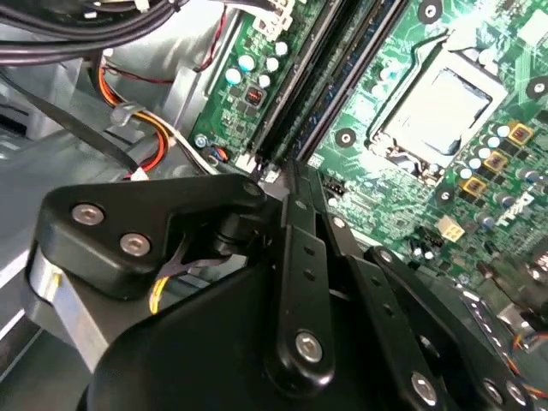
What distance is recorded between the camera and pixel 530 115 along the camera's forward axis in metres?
0.189

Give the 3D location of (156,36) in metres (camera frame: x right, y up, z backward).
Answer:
(-0.067, 0.096, -0.193)

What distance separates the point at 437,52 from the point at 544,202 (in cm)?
12.4

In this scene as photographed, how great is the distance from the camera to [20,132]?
0.688 feet

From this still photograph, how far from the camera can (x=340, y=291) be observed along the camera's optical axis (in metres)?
0.100

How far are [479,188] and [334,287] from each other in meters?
0.150

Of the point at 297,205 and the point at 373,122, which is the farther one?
the point at 373,122

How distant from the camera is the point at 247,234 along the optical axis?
0.114 metres

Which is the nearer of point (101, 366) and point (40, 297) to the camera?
point (101, 366)

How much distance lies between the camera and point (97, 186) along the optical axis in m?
0.084

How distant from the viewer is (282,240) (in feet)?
0.316

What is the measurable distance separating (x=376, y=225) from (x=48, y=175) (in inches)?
7.28

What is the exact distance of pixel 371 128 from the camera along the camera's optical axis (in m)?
0.197

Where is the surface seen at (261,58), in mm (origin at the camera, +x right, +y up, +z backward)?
(-6, 75, -176)

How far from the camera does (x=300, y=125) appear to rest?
0.633 ft

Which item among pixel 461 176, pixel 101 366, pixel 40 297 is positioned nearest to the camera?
pixel 101 366

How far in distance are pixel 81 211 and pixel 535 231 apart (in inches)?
10.40

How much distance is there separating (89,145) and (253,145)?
0.081 metres

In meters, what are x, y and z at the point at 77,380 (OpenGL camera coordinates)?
(-0.097, -0.088, -0.166)

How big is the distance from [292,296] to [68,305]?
4.8 centimetres

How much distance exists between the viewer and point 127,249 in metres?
0.071

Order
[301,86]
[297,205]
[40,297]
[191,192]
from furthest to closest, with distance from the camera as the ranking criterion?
1. [301,86]
2. [297,205]
3. [191,192]
4. [40,297]

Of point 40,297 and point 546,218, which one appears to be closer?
point 40,297
